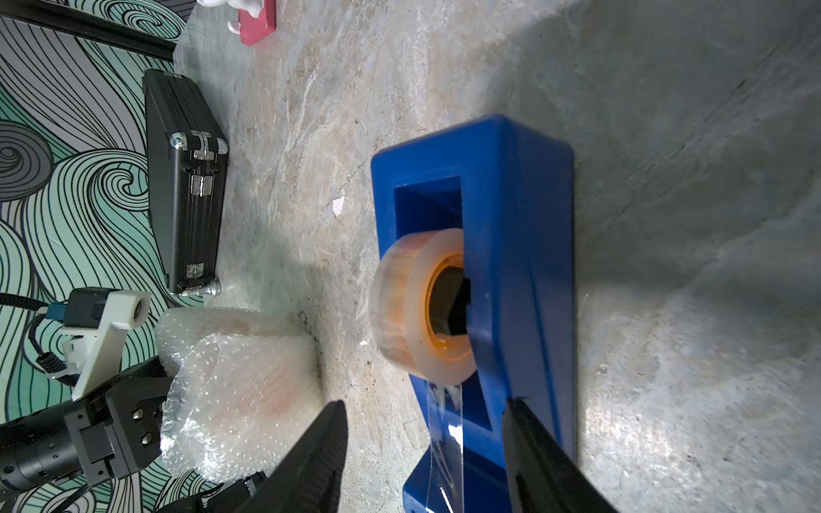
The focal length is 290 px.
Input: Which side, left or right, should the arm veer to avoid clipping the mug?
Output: right
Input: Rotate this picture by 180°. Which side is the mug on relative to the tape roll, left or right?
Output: right
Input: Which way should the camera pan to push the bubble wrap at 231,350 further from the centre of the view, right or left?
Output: right
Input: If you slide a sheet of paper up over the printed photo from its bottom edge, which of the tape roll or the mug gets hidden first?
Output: the mug
